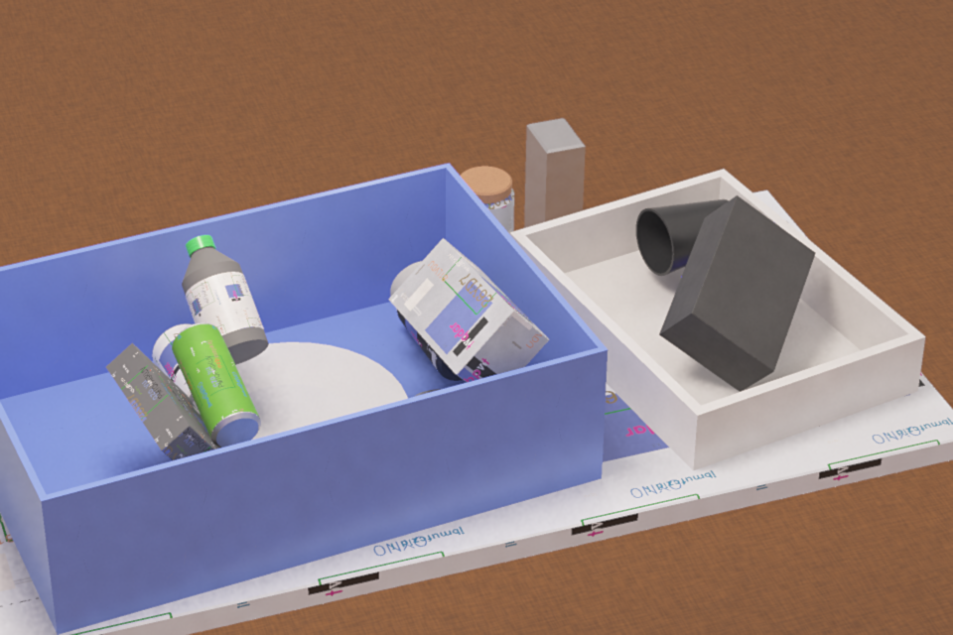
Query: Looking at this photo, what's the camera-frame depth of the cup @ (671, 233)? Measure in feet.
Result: Roughly 9.3 ft.
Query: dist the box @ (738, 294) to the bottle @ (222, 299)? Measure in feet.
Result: Roughly 1.9 ft.
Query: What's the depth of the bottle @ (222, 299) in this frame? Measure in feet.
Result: Roughly 8.5 ft.
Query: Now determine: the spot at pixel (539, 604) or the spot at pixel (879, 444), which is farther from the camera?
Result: The spot at pixel (539, 604).
